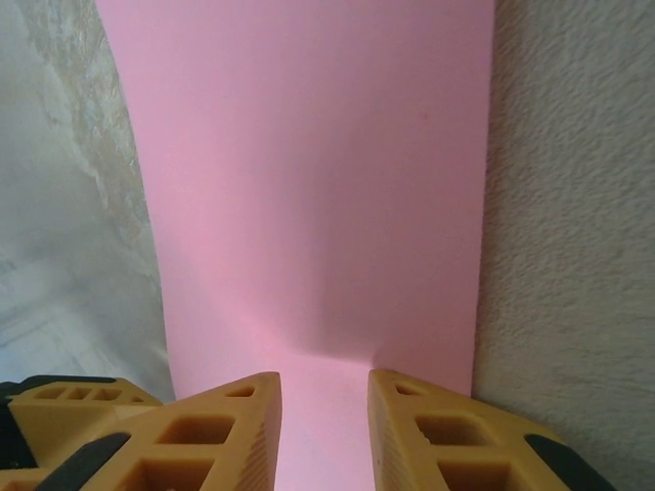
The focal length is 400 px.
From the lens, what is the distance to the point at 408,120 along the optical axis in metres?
0.062

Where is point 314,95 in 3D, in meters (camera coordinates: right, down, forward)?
(-0.002, -0.026, 0.071)

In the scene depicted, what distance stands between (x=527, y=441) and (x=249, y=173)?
0.073 m

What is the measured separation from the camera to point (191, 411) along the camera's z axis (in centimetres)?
7.2

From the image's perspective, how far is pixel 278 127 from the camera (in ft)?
0.260

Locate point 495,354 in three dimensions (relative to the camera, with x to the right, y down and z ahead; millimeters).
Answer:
(30, 19, 69)

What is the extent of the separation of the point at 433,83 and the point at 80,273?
7.96 inches

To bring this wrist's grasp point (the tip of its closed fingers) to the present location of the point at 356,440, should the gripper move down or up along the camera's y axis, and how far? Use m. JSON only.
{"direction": "down", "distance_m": 0.018}

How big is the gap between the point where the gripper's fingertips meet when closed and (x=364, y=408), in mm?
12

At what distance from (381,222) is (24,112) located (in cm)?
16.6

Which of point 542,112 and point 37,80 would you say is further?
point 37,80

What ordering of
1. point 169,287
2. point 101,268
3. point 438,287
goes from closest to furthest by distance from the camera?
point 438,287 → point 169,287 → point 101,268

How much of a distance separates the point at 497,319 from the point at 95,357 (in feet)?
0.853

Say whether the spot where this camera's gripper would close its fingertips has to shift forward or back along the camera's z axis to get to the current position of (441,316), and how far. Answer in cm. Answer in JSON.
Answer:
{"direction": "back", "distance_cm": 2.1}

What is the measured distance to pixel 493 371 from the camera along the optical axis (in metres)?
0.071

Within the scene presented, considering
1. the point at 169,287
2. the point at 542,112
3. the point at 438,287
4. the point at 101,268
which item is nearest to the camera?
the point at 542,112

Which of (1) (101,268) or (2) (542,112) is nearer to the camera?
(2) (542,112)

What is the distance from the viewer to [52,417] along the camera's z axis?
162mm

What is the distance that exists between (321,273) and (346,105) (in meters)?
0.036

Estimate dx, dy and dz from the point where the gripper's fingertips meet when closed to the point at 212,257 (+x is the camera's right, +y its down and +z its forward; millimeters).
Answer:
(-32, -30, 20)

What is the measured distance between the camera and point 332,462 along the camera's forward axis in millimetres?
119

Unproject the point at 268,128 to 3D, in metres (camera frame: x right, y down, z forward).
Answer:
(-0.011, -0.023, 0.081)

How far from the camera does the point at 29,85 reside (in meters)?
0.147

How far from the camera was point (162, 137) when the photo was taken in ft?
0.348

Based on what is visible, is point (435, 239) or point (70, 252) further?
point (70, 252)

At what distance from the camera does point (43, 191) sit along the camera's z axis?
7.34 inches

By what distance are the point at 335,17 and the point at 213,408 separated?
6.9 centimetres
